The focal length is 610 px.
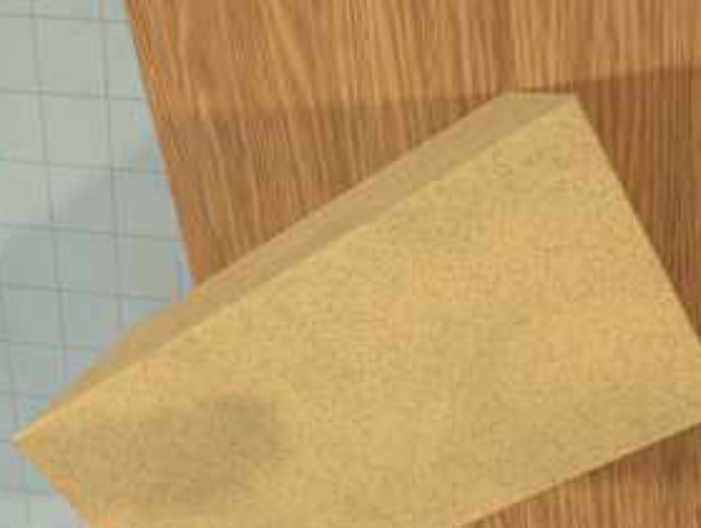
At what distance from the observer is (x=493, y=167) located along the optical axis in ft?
0.442

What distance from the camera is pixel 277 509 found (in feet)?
0.536

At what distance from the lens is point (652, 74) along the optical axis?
8.22 inches

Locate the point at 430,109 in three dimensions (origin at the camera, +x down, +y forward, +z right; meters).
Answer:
(-0.054, 0.216, 0.028)

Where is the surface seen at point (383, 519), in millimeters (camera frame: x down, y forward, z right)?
(70, 162, 9)

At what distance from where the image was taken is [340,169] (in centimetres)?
22.4

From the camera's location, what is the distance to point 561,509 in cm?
25.7

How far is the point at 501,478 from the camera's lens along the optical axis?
15.6 centimetres

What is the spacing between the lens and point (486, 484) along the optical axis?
15.7 cm

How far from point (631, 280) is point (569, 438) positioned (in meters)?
0.043

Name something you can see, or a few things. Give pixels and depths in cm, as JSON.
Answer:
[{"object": "box", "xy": [383, 373], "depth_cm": 15.0}]

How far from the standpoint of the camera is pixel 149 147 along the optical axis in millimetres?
227
